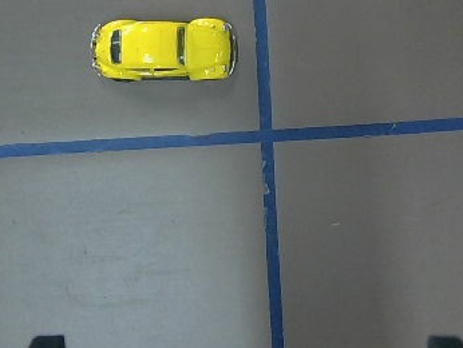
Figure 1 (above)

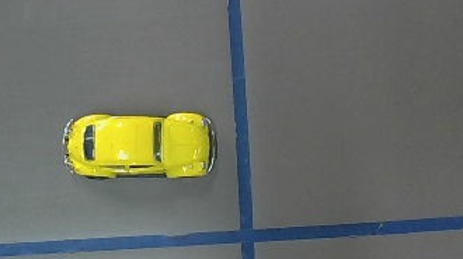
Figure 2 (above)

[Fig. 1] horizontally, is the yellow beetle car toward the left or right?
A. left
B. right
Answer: A
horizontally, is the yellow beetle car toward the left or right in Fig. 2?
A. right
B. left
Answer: B
